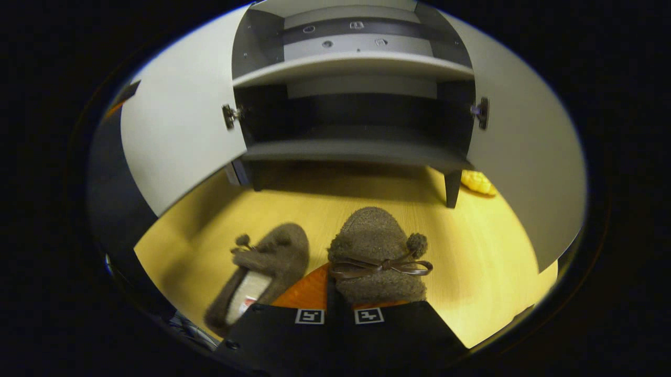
Would you say the bow @ (x=385, y=265) sits under 200 millimeters away from the camera? (yes/no) Yes
Depth to the shoe cabinet @ (x=356, y=152), please. Approximately 262 millimeters
Give me the depth of point (x=471, y=188). Approximately 324 millimeters
